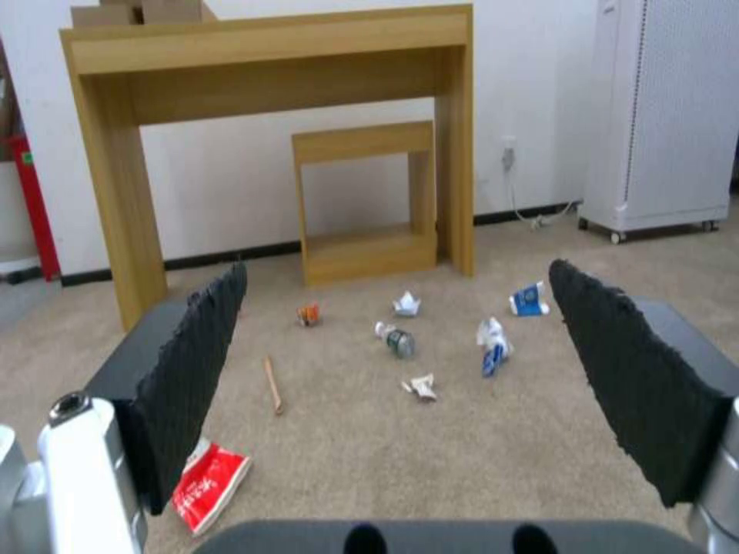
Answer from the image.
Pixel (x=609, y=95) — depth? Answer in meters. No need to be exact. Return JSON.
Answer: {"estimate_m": 1.7}
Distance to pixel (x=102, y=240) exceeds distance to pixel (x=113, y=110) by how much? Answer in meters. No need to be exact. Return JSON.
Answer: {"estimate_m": 0.5}
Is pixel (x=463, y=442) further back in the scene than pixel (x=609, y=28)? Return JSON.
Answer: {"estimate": false}
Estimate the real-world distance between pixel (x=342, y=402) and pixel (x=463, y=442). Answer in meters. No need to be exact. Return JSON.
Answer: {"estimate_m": 0.3}
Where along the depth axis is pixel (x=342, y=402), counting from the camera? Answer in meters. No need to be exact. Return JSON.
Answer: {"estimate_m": 0.9}
